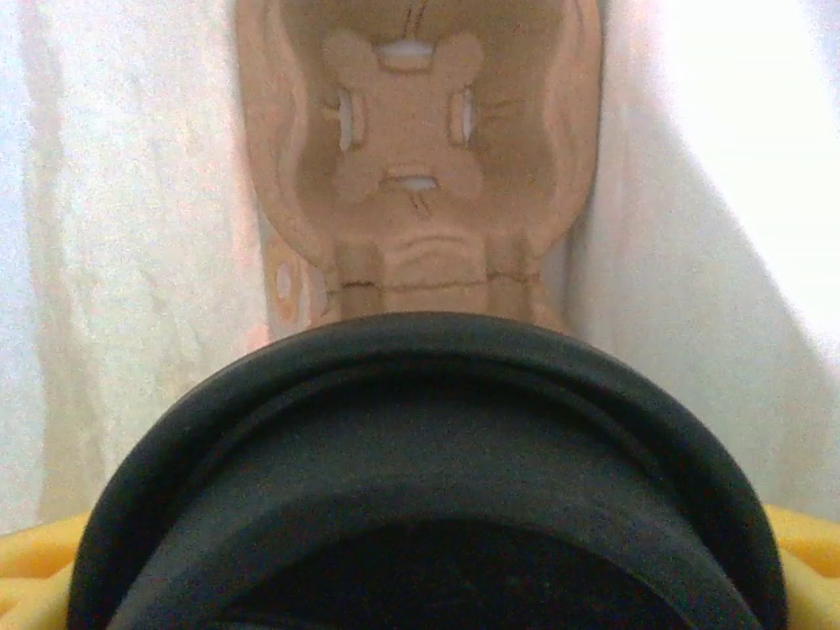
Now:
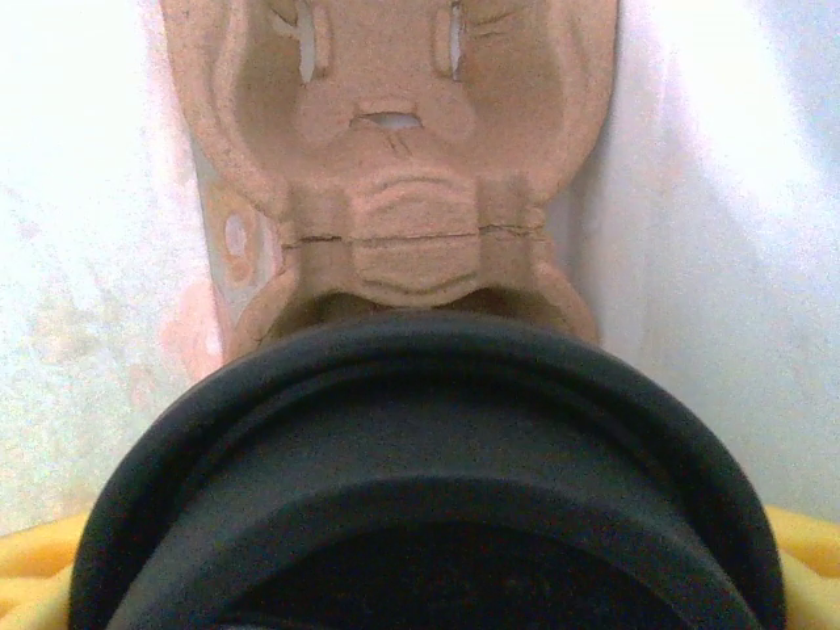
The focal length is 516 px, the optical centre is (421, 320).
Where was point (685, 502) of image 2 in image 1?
on the gripper
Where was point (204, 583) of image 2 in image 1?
on the gripper
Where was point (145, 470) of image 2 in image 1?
on the gripper
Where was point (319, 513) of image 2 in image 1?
on the gripper
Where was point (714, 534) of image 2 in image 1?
on the gripper
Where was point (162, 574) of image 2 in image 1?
on the gripper
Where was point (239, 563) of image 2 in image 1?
on the gripper
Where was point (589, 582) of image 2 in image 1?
on the gripper
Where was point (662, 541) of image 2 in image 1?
on the gripper
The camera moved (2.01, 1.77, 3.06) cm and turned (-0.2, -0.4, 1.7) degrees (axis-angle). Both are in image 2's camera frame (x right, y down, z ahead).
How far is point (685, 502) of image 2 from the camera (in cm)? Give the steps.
Match in image 1: it moves with the camera, so can't triangulate
Depth by eye ≈ 6.8 cm
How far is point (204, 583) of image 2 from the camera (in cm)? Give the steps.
Match in image 1: it moves with the camera, so can't triangulate
Depth by eye ≈ 4.8 cm
